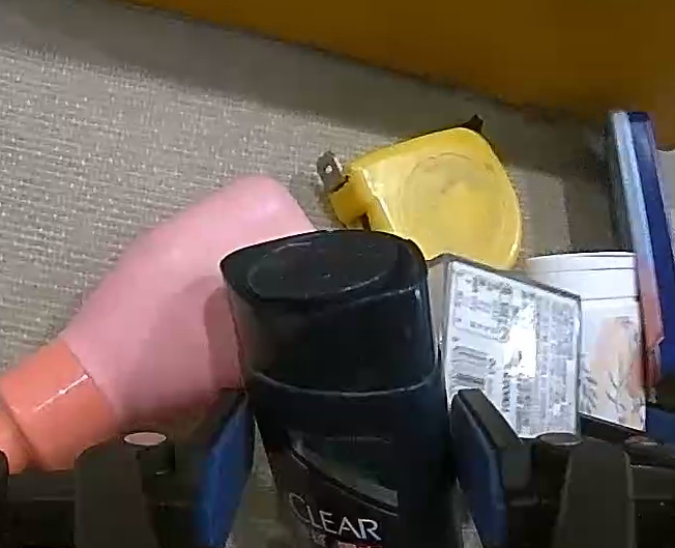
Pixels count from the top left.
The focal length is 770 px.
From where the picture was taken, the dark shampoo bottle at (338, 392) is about 11.9 cm away.
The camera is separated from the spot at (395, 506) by 12.6 cm.
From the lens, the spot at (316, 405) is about 12.0 cm away.
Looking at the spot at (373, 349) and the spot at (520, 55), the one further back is the spot at (520, 55).
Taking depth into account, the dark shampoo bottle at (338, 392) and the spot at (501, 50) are 15.0 cm apart.
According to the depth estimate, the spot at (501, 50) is 23.0 cm from the camera.
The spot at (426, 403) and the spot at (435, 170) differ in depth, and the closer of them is the spot at (426, 403).
